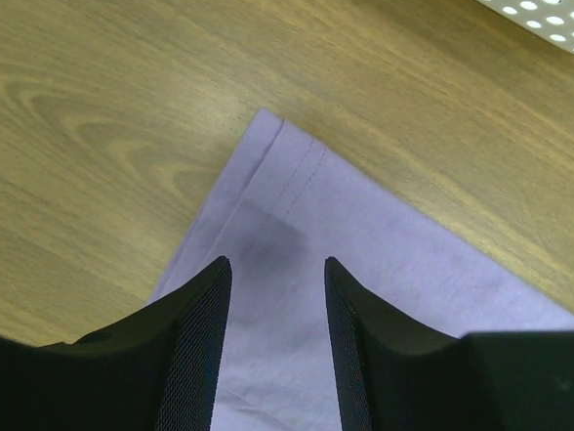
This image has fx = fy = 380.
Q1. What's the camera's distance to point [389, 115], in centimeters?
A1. That's 16.8 centimeters.

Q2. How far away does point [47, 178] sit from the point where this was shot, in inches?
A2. 6.6 inches, roughly.

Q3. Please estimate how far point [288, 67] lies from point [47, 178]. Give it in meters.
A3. Roughly 0.116 meters in a straight line.

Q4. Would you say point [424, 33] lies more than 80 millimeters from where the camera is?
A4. Yep.

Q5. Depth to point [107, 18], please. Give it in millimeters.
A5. Close to 159 millimeters.

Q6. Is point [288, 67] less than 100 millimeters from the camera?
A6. Nope.

